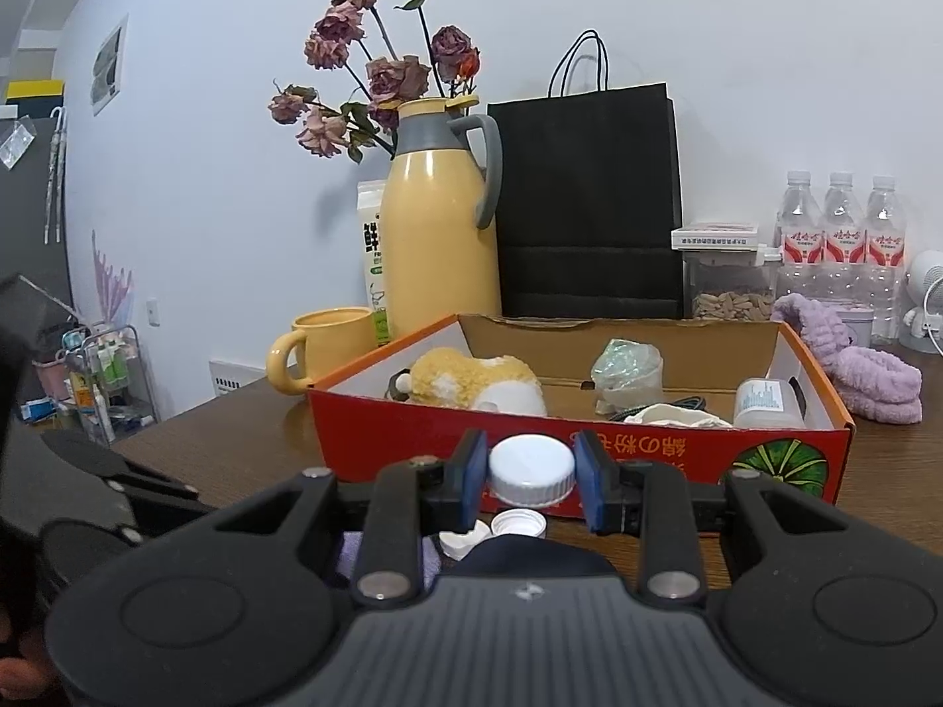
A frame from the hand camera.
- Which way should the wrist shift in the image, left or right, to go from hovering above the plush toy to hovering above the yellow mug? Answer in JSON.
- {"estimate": "left"}
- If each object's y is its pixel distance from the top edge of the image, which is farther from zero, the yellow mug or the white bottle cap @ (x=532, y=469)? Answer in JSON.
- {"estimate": "the white bottle cap"}
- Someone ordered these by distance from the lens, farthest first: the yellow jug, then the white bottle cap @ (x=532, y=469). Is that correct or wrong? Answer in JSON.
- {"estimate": "correct"}
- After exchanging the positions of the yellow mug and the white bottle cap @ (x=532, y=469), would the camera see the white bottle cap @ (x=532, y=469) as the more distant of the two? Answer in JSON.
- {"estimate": "yes"}
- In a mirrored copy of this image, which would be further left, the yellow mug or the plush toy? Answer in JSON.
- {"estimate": "the plush toy"}
